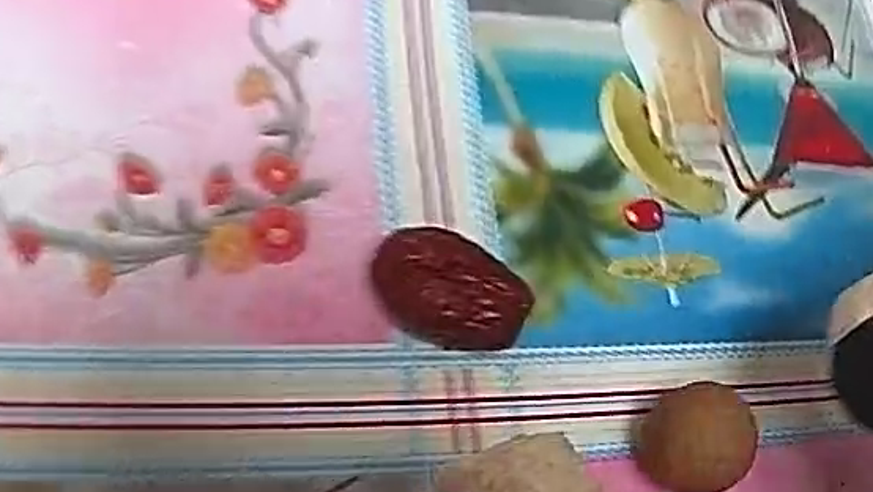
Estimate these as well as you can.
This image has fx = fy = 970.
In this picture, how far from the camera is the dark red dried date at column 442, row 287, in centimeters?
17.0 cm

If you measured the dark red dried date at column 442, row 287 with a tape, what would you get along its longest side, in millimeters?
30 mm

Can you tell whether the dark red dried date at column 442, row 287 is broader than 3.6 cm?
Nope

